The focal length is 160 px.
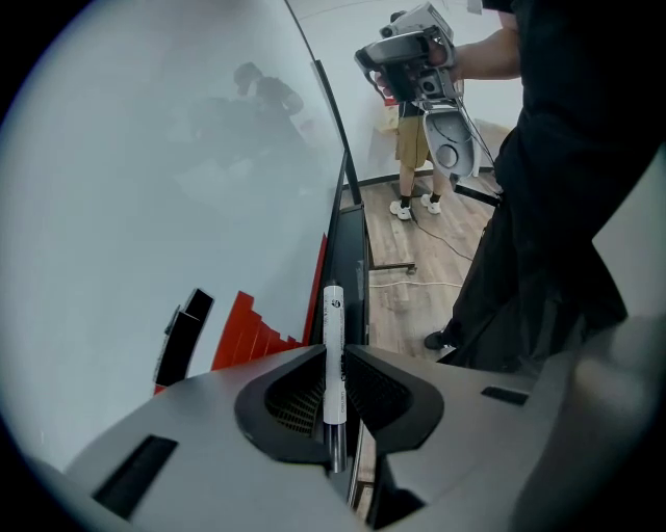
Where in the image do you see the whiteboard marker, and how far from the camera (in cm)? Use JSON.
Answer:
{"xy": [333, 343], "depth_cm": 10.6}

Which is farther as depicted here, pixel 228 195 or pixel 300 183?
pixel 300 183

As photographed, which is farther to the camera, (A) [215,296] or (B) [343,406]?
(B) [343,406]

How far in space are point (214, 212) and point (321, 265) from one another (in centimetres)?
12.9

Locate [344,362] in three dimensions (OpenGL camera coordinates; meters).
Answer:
(0.008, -0.070, -0.104)

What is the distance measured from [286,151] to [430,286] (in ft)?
3.061

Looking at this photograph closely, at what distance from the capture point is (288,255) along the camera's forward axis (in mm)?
125

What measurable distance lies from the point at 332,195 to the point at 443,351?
83.3cm

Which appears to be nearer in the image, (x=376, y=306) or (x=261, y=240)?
(x=261, y=240)

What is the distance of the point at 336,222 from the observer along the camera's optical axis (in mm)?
237

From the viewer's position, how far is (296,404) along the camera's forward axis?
68 millimetres

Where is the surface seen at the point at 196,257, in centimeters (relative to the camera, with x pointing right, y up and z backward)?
(-5.9, 0.4, -5.5)

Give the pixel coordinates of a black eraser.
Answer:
(182, 335)

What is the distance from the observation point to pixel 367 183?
1.605m

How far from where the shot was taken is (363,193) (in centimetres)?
151.9

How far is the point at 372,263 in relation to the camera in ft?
2.908

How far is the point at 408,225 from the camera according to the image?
1107mm

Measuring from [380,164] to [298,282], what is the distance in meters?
1.761

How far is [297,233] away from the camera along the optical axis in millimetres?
142
